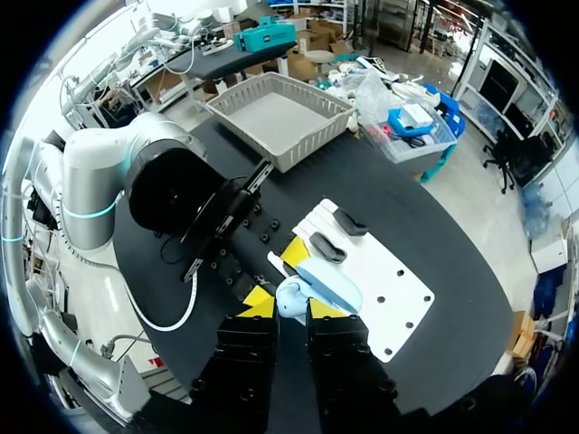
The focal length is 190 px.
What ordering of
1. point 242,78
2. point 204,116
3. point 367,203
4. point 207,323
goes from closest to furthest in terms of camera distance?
1. point 207,323
2. point 367,203
3. point 242,78
4. point 204,116

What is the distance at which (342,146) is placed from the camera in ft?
1.387

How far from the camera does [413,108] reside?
1.668 feet

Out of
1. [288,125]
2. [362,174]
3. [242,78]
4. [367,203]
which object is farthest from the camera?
[242,78]

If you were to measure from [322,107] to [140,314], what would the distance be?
697mm

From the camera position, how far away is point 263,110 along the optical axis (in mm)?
498

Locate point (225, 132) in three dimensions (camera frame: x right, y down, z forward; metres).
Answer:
(-0.194, -0.272, 0.475)

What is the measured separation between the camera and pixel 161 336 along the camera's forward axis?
0.952ft

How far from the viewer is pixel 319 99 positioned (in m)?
0.430

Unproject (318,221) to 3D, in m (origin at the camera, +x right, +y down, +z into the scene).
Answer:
(0.046, -0.009, 0.347)

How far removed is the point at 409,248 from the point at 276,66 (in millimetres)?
1622

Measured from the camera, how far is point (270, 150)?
1.090 feet

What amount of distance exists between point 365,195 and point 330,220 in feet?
0.325

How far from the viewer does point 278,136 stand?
17.74 inches

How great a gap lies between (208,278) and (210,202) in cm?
23.9

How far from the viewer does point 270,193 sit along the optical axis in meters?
0.387

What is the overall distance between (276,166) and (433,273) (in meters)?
0.399

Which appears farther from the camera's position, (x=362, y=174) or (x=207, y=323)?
(x=362, y=174)

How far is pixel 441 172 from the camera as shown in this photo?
1255 mm

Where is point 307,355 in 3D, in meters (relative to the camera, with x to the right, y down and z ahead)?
(0.023, 0.222, 0.274)

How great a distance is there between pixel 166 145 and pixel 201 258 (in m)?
0.094

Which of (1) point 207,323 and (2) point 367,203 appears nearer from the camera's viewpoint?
(1) point 207,323

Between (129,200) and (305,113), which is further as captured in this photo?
(305,113)
